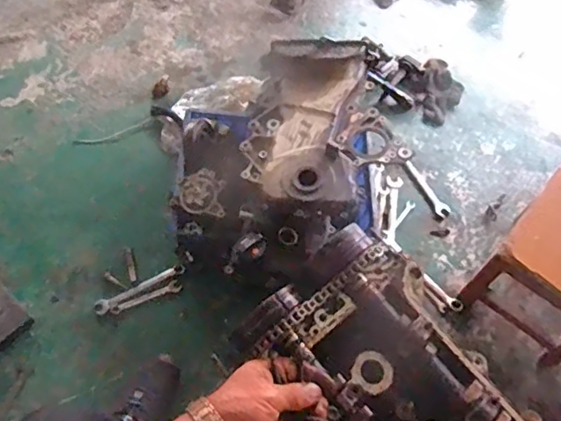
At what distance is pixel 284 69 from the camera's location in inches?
47.25

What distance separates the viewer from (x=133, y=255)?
115.6 centimetres

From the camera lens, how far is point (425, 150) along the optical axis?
142.1cm

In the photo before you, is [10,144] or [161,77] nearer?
[10,144]

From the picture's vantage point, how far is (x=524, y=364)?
1158mm

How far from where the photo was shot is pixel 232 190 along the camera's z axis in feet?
3.591

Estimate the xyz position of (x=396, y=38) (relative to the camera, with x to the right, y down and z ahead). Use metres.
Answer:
(0.325, -0.490, 1.594)

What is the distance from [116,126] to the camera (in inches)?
52.69

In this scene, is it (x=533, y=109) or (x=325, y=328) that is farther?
(x=533, y=109)

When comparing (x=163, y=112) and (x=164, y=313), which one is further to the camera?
(x=163, y=112)

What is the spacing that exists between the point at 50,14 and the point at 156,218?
29.49 inches

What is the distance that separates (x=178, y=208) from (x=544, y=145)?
949 mm

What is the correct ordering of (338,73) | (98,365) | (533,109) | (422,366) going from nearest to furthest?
(422,366) < (98,365) < (338,73) < (533,109)

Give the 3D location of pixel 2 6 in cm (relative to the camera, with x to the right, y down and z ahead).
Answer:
(-81.4, -59.8, 151.4)

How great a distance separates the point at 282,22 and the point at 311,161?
2.156 ft

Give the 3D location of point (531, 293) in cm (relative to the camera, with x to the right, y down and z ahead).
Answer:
(50.3, 16.9, 116.3)

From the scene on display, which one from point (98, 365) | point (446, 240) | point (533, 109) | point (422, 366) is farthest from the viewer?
point (533, 109)

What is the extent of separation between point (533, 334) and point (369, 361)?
2.432 feet

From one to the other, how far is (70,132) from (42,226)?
271 mm

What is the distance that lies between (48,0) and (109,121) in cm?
50.1

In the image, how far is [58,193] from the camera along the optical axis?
122.1cm

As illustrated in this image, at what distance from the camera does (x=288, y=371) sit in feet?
1.675

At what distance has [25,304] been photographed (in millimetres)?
1057
